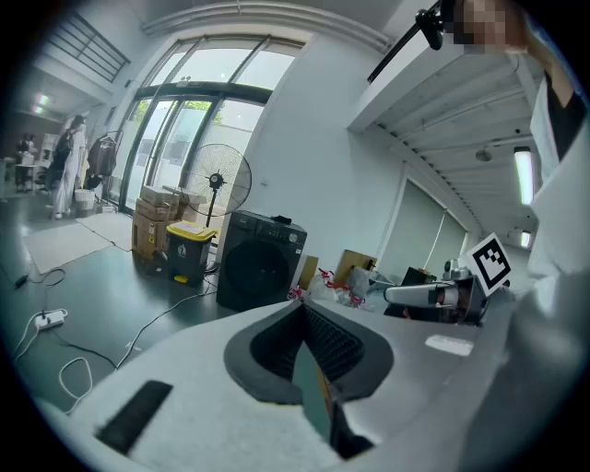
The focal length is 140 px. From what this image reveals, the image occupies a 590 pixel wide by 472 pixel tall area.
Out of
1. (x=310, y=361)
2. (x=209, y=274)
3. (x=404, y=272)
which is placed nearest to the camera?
(x=310, y=361)

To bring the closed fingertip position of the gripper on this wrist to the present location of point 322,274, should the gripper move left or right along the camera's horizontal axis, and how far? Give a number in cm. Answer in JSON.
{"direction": "right", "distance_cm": 26.8}

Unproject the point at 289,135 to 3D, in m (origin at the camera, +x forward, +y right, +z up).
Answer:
(1.629, -0.121, 1.306)

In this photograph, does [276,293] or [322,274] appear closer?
[276,293]

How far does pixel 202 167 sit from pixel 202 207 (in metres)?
0.54

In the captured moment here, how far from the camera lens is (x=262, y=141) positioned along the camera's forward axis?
160.6cm

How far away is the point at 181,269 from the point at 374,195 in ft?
8.50

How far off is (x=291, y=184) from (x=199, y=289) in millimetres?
1599

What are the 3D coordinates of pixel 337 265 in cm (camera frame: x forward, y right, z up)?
(201.6, 58.2, -46.9)

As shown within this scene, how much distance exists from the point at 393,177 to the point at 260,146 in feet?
6.73

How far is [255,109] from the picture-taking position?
1.78 meters

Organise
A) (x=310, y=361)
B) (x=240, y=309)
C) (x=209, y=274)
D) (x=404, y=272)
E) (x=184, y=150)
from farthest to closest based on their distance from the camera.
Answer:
(x=404, y=272)
(x=184, y=150)
(x=209, y=274)
(x=240, y=309)
(x=310, y=361)

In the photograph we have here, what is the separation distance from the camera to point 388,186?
1.91 metres

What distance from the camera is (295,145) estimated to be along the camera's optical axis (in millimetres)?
1659

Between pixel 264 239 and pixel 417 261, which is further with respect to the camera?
pixel 417 261

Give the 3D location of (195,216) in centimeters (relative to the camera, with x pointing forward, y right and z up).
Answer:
(174.1, -149.4, 25.6)

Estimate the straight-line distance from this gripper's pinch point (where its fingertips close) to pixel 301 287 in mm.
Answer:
1935

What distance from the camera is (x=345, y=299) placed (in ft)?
4.99

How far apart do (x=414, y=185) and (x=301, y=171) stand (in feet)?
7.02

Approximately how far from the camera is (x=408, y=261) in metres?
2.29

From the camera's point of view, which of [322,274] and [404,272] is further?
[404,272]

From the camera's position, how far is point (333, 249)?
1.96m

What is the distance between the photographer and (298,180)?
1743mm

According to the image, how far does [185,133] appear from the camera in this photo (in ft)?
5.53

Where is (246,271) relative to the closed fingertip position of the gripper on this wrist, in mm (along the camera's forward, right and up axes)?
(925, -420, -244)

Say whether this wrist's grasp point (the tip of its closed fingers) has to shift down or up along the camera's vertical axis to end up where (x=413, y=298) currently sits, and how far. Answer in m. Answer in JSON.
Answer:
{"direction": "down", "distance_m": 0.037}

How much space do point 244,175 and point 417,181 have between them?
113.98 inches
